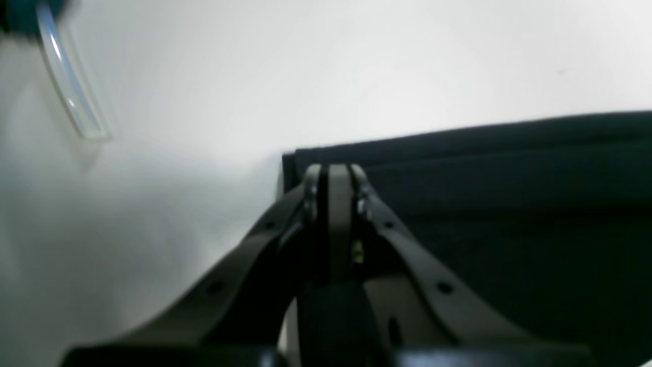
<question>How far away from the viewer does the T-shirt @ (x=509, y=204) sit?</question>
<answer>I'd estimate 167 mm.</answer>
<question>Now determine: the spot at pixel (x=548, y=163) or the spot at pixel (x=74, y=194), which is farther from the camera?</question>
<answer>It would be the spot at pixel (x=74, y=194).</answer>
<question>distance from camera to the spot at pixel (x=442, y=141)?</question>
<answer>It's 176 mm away.</answer>
<question>how much farther is the spot at pixel (x=36, y=94) compared to the spot at pixel (x=560, y=294)</question>
<answer>Around 46 mm deeper.</answer>
